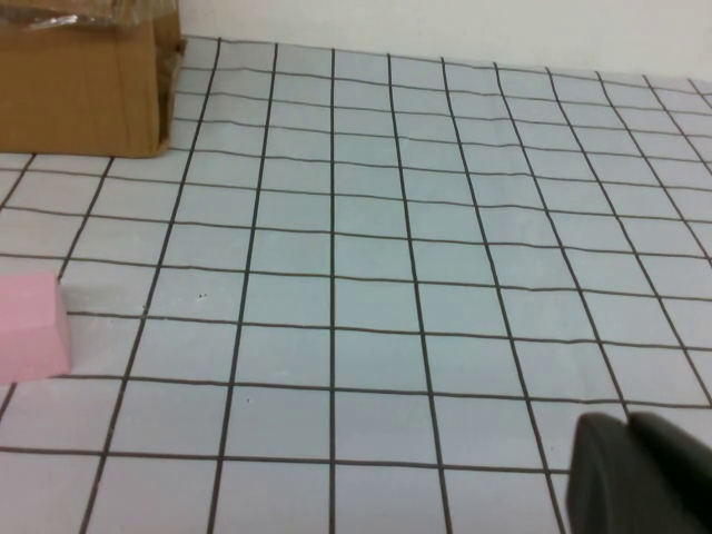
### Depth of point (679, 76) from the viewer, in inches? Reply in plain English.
Estimated at 25.2 inches.

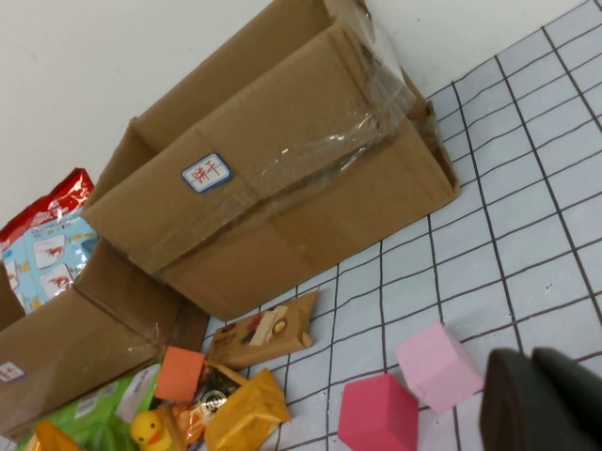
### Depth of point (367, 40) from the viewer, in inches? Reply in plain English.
Estimated at 16.5 inches.

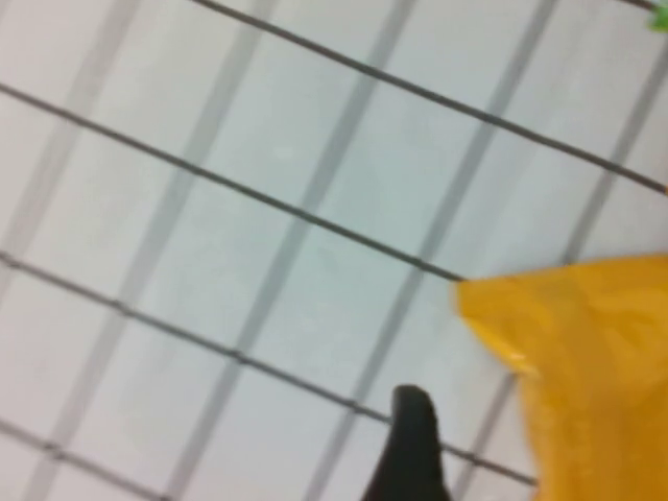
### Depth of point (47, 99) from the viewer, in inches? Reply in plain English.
Estimated at 8.2 inches.

